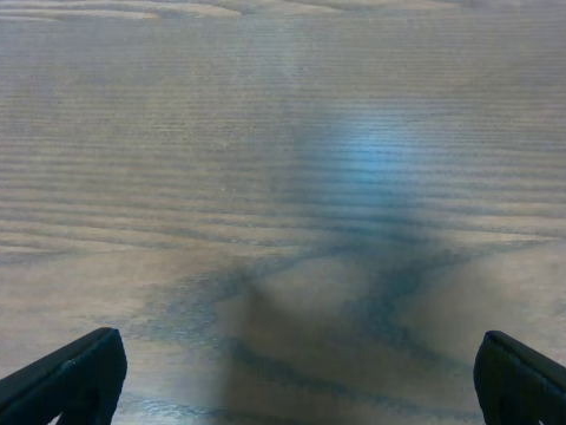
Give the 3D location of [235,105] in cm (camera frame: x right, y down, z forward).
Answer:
(-3.0, -6.7, 24.2)

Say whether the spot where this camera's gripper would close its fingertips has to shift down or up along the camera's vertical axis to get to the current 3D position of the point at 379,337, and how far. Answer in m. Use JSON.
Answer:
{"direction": "down", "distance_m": 0.024}

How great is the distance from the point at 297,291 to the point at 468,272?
0.282 ft

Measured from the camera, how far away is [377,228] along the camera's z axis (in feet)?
0.658

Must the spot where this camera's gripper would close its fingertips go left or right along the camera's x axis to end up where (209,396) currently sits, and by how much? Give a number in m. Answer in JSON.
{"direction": "left", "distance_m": 0.035}

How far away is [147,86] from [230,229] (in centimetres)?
12.0

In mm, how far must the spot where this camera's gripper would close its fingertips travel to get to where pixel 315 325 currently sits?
90

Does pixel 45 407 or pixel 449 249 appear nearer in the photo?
pixel 45 407

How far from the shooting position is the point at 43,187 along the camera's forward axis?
0.740ft

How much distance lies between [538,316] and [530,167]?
0.278 feet

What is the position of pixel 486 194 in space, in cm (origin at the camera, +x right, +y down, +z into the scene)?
(11.1, -1.0, 20.5)

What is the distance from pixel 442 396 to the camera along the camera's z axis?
165 mm

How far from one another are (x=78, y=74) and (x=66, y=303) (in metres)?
0.157

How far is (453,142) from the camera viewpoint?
0.220 m

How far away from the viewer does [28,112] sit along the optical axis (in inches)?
9.88

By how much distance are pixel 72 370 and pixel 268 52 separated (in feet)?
0.764

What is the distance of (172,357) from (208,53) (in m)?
0.194

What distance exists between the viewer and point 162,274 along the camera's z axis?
0.650 feet

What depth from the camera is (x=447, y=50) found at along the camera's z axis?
251 millimetres

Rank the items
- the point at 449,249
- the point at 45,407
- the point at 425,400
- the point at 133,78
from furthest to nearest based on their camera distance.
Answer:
the point at 133,78 > the point at 449,249 > the point at 425,400 > the point at 45,407

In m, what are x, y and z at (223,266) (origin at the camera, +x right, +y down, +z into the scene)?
(-0.030, 0.028, 0.198)

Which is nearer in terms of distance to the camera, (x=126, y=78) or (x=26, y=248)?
(x=26, y=248)

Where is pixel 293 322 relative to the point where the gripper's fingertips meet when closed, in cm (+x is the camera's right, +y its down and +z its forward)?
(0.2, 1.9, 8.8)

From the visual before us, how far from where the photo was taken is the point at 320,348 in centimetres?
17.7

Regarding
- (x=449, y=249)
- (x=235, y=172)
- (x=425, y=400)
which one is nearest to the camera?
(x=425, y=400)

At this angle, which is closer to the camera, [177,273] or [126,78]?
[177,273]

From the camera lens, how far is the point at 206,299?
0.191 m
